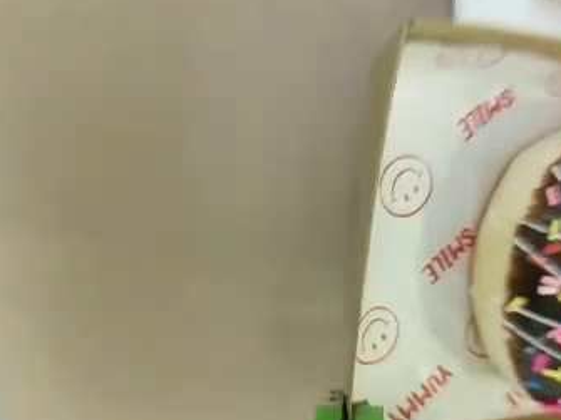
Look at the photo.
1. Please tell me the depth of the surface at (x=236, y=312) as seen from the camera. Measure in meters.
~0.326 meters
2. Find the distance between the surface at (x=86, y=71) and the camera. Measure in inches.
~11.9 inches
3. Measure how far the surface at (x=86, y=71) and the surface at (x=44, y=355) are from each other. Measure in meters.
~0.171 meters
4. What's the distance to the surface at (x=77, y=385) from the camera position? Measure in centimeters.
~34.8 centimeters
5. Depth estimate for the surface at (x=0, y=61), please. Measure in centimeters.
~30.5 centimeters
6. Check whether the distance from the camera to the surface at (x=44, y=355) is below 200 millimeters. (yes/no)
no
